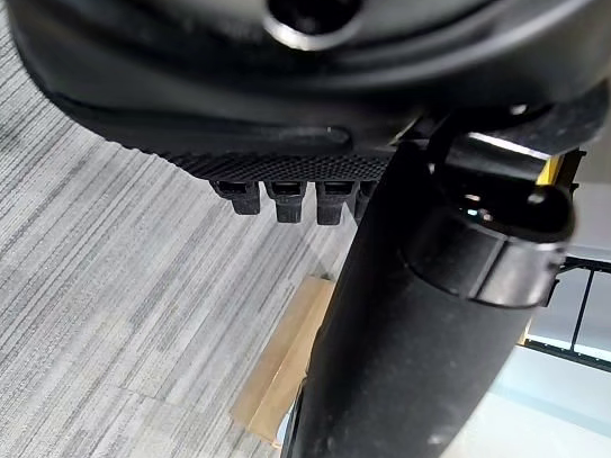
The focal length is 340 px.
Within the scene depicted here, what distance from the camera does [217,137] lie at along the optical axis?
69mm

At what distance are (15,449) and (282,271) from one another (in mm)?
692

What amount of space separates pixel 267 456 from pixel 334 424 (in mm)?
1287

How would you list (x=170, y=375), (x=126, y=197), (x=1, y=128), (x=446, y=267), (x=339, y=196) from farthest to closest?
1. (x=170, y=375)
2. (x=126, y=197)
3. (x=1, y=128)
4. (x=339, y=196)
5. (x=446, y=267)

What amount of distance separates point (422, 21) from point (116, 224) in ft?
2.36

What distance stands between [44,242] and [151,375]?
1.206 ft

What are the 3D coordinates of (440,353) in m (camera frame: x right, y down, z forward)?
(0.027, 0.025, 0.066)

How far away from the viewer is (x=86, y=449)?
2.200 feet

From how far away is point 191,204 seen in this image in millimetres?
775

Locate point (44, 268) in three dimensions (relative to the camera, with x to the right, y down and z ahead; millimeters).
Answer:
(-442, 68, 581)

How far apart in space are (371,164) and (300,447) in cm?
7.6

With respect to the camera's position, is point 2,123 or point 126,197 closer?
point 2,123

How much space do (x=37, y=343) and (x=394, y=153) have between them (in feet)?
2.42

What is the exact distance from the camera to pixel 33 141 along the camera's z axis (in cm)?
54.8

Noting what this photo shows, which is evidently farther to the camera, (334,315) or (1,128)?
(1,128)

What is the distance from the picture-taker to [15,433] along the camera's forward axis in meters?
0.57

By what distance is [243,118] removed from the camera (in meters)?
0.06

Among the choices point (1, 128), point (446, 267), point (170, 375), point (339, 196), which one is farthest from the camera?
point (170, 375)

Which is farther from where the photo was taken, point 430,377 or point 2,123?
point 2,123

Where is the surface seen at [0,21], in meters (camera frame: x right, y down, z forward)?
(-0.435, -0.295, 0.501)

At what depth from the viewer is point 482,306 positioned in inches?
2.43

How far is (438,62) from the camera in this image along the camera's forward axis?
4.8 centimetres

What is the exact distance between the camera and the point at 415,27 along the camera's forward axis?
46 millimetres
